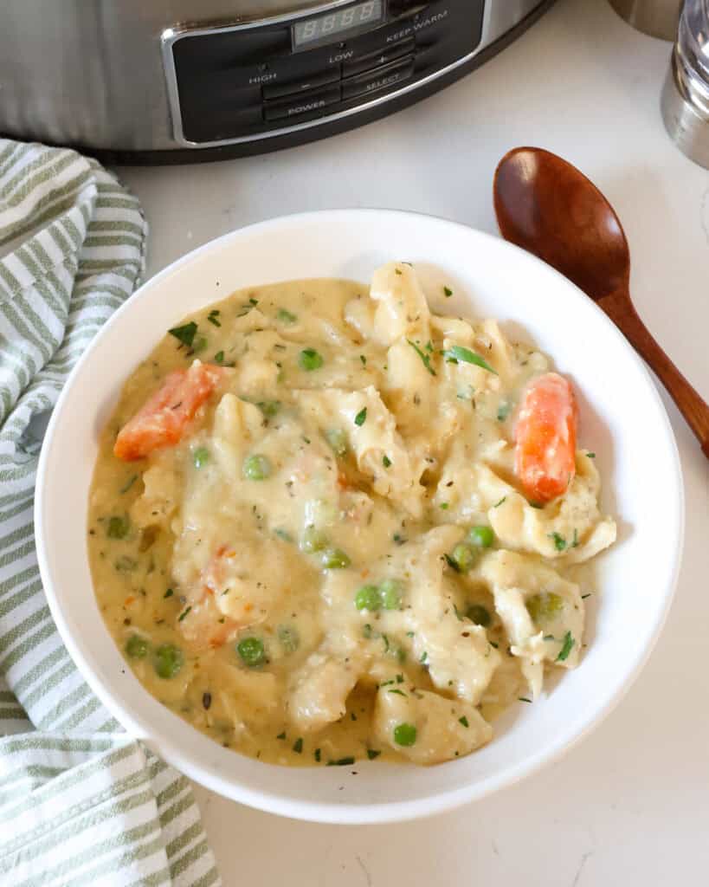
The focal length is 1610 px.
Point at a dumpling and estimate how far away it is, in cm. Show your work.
Location: (427, 725)
Edges: (374, 713), (491, 738)
Apparent size = sqrt((491 - 374)**2 + (738 - 713)**2) = 120 px
True size ~ 3.5 cm
Distance = focal length * true size / apparent size = 1610 * 3.5 / 120 = 47.0 cm
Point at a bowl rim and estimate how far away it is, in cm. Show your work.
Location: (319, 806)
Edges: (127, 301), (499, 784)
Apparent size = sqrt((499 - 127)**2 + (784 - 301)**2) = 610 px
True size ~ 17.3 cm
Distance = focal length * true size / apparent size = 1610 * 17.3 / 610 = 45.7 cm
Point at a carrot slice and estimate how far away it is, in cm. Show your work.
Location: (546, 437)
Edges: (543, 502), (551, 372)
Apparent size = sqrt((551 - 543)**2 + (502 - 372)**2) = 130 px
True size ~ 4.1 cm
Distance = focal length * true size / apparent size = 1610 * 4.1 / 130 = 50.8 cm
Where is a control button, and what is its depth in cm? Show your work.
Location: (301, 104)
Edges: (263, 114), (338, 93)
Apparent size = sqrt((338 - 263)**2 + (114 - 93)**2) = 78 px
True size ~ 2.8 cm
Distance = focal length * true size / apparent size = 1610 * 2.8 / 78 = 57.8 cm
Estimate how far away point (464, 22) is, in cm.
58.3
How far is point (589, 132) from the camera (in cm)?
63.4
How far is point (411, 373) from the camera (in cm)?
51.9
